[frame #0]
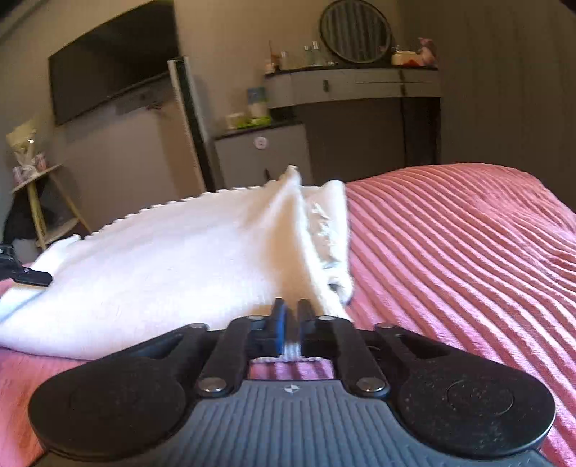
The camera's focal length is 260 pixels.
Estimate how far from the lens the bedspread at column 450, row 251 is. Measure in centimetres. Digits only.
16.9
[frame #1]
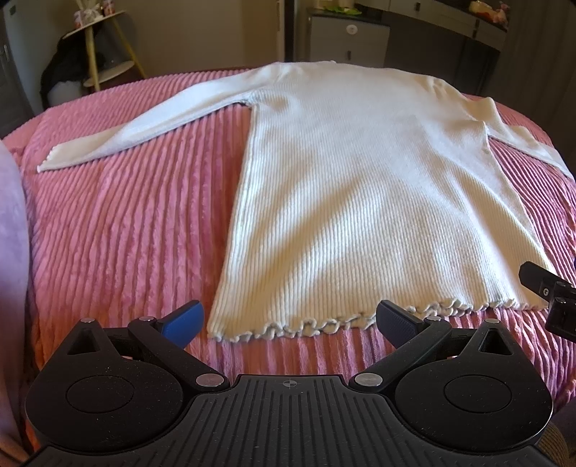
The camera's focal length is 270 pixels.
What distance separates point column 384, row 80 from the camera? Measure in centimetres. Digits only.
45.1
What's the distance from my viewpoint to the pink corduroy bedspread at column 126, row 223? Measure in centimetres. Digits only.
24.0
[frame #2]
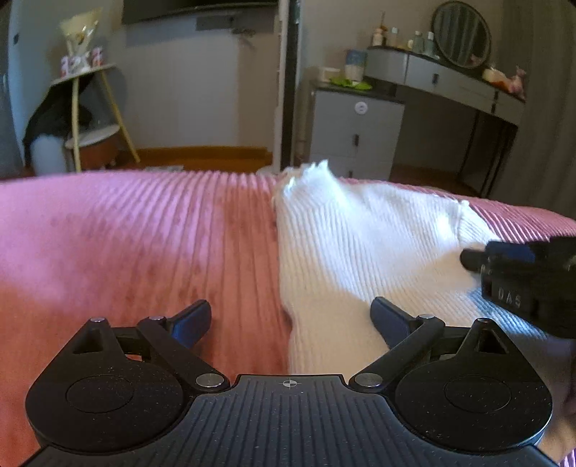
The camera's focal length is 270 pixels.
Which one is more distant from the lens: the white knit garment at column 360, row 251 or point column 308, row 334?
white knit garment at column 360, row 251
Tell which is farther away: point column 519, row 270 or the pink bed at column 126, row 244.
pink bed at column 126, row 244
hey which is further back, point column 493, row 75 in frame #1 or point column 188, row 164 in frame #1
point column 493, row 75 in frame #1
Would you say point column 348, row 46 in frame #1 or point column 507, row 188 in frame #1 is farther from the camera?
point column 348, row 46 in frame #1
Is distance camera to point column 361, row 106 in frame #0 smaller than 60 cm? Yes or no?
No
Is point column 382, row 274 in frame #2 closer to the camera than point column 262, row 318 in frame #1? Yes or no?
Yes
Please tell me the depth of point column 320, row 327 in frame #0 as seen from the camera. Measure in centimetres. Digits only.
9.6
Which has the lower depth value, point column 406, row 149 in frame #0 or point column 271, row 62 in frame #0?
point column 271, row 62 in frame #0
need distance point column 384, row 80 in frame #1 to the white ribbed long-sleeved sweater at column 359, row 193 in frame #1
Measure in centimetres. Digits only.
34.4
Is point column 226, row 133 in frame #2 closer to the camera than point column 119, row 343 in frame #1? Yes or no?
No
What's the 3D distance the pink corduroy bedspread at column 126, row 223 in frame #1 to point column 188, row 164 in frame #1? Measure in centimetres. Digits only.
10.0
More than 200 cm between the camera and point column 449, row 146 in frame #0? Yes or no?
No
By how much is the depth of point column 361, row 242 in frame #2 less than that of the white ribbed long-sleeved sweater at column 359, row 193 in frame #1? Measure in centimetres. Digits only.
8.9
